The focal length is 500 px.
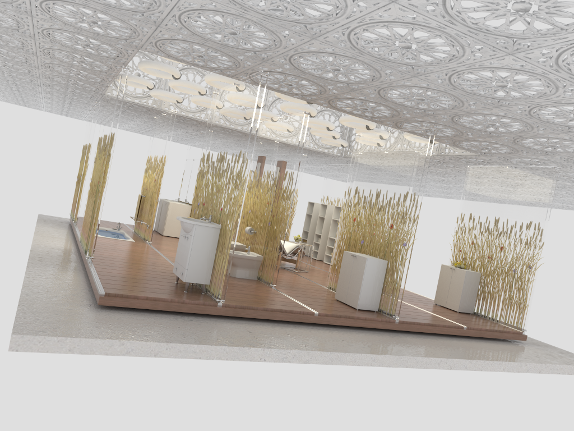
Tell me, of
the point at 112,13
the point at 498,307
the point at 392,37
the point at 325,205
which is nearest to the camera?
the point at 392,37

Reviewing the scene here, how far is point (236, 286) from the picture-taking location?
6.77 meters

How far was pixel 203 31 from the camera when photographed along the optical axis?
5.15 meters

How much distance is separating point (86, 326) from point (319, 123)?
6981mm

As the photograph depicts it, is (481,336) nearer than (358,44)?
No

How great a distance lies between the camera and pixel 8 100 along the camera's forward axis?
1537 cm

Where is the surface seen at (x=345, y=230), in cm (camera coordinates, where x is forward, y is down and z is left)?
(801, 25, -94)

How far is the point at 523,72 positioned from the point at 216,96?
3942 mm

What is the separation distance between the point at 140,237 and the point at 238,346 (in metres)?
6.14

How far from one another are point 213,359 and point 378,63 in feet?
10.8

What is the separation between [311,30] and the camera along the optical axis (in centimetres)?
448

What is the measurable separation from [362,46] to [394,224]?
115 inches

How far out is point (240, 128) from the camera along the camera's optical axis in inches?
227

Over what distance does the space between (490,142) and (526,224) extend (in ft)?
4.74

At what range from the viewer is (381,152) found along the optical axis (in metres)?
7.49

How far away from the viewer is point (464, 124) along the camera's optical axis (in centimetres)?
692

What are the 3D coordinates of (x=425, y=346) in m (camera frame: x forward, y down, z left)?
(6.13, 1.61, -1.70)

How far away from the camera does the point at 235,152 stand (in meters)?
5.79

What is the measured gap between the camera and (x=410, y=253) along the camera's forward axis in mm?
6648

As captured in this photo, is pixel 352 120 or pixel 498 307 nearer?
pixel 498 307

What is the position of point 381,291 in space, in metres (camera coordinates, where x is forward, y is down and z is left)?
(6.91, 1.06, -1.31)

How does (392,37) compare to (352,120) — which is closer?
(392,37)

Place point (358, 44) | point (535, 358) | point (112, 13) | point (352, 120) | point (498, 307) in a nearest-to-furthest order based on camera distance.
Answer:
point (358, 44) < point (112, 13) < point (535, 358) < point (498, 307) < point (352, 120)
